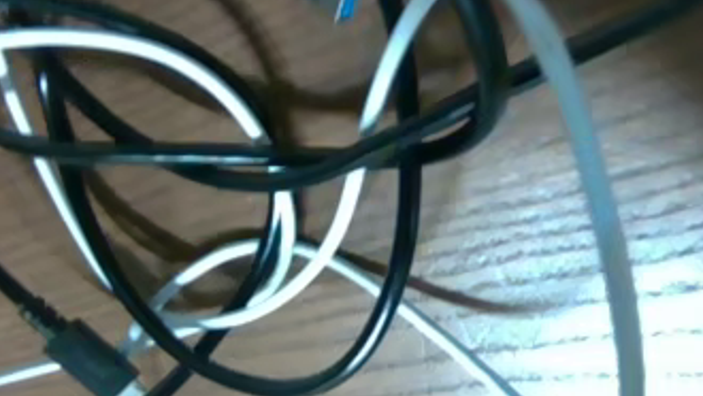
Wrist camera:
distance from camera to the point at (427, 294) - 15.4 centimetres.
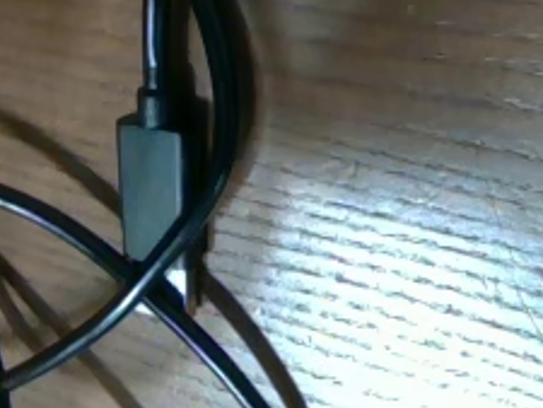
distance from camera to the point at (433, 406) - 13.8 centimetres.
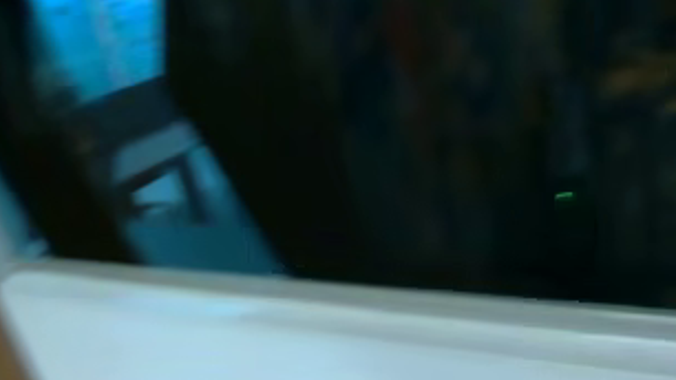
distance from camera to the point at (177, 317) - 80.0 centimetres.
